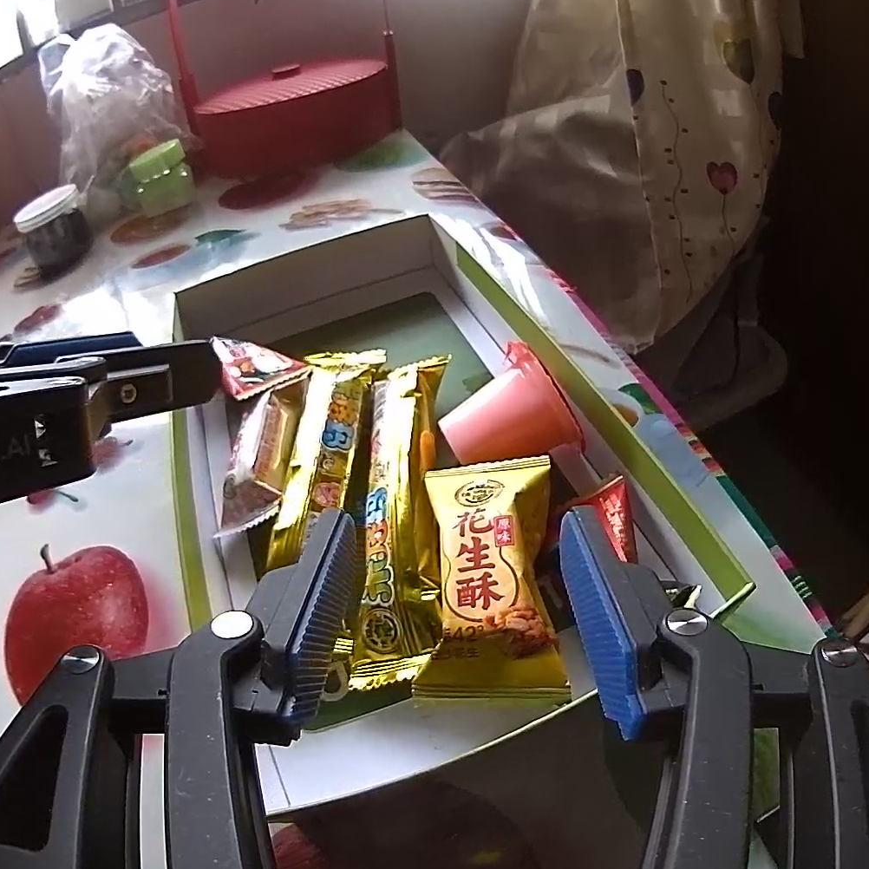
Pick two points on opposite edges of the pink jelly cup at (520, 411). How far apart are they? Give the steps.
Physical size ≈ 4.2 cm
Endpoints: (452, 450), (559, 389)
Size in the image = √((559 - 452)² + (450 - 389)²) = 123 px
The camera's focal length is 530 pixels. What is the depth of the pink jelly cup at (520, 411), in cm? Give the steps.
Depth = focal length × physical size / size in the image = 530 × 4.2 / 123 = 18.1 cm
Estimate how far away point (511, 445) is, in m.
0.18
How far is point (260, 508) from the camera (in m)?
0.17
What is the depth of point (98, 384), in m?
0.10
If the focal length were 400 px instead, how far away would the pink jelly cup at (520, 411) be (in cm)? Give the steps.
Depth = focal length × physical size / size in the image = 400 × 4.2 / 123 = 13.7 cm
